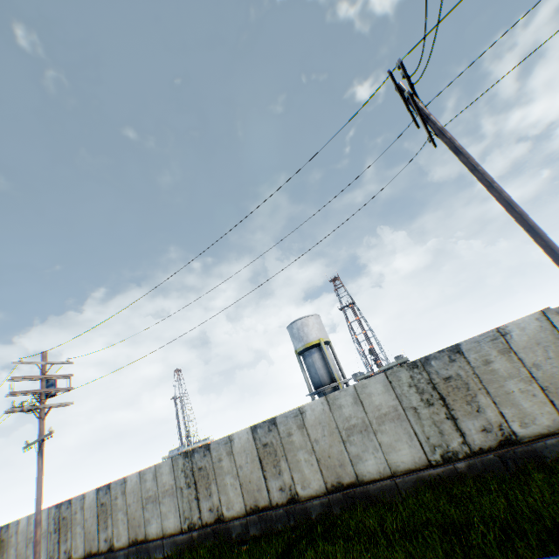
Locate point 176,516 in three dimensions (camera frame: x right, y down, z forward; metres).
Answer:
(-4.61, 10.65, 12.55)

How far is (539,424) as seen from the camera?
7652 mm

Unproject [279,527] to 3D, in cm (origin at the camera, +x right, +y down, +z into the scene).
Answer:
(-2, 913, 1027)

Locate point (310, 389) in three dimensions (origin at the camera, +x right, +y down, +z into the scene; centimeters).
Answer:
(323, 1151, 2911)

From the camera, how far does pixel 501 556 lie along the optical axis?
15.1 feet

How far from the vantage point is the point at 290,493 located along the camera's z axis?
10406 mm

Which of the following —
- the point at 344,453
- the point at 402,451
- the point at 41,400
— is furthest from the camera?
the point at 41,400

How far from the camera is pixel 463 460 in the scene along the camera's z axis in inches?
323

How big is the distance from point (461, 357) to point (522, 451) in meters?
2.68

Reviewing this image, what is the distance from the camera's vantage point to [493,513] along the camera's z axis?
20.1ft

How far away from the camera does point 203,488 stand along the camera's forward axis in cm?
1223

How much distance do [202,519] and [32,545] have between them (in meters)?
14.1

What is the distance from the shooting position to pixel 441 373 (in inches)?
355

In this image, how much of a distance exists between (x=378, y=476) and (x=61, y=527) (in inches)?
748

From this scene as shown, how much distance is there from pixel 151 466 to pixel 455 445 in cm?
1367

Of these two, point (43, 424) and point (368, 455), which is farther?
point (43, 424)

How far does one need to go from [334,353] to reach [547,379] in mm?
24379

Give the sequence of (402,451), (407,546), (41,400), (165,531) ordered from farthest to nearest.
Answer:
(165,531) > (41,400) > (402,451) > (407,546)

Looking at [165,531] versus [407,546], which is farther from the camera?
[165,531]

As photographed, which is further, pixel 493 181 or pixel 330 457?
pixel 330 457

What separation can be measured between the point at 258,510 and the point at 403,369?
787 centimetres

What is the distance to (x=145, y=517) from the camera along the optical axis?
13391 millimetres

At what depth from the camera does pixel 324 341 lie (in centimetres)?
3023
